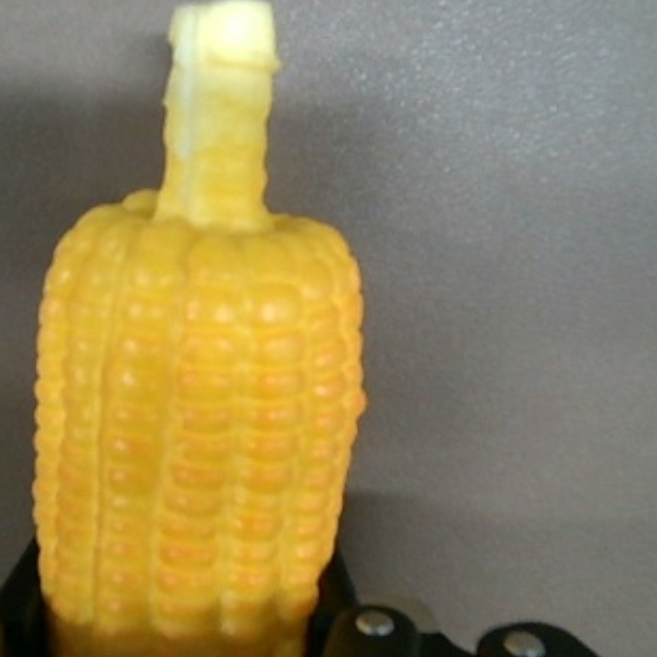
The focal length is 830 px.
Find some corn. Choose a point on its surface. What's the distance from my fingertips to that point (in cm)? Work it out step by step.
Where the fingertips would meet: pixel (188, 551), depth: about 16.4 cm
Corn: pixel (202, 401), depth: about 10.9 cm
Forward = object depth - fingertip depth = 10.9 - 16.4 = -5.5 cm
Right of the fingertips: about 0.5 cm
Down from the fingertips: about -4.0 cm
Total distance = sqrt(forward^2 + right^2 + down^2) = sqrt((-5.5)^2 + 0.5^2 + (-4.0)^2) = 6.8 cm
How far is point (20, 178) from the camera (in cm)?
14.4
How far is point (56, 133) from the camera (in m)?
0.143
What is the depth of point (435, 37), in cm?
14.0
